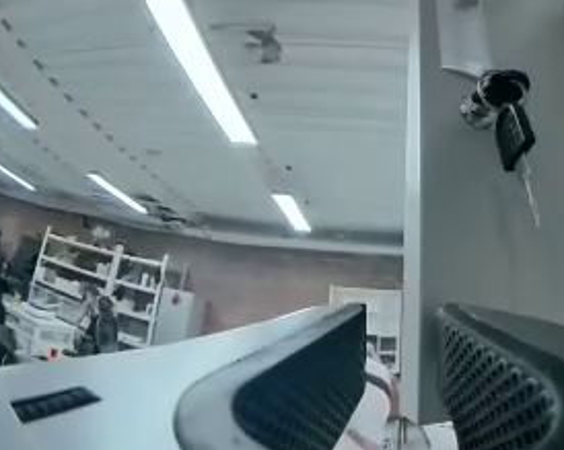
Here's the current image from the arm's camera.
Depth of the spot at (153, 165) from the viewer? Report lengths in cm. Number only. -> 406
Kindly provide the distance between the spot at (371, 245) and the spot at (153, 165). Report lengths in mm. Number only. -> 3230
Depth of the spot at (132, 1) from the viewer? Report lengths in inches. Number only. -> 66
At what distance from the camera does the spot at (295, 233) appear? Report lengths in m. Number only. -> 5.08
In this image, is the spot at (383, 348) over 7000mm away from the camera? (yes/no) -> No.
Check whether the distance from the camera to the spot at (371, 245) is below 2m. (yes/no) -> No.
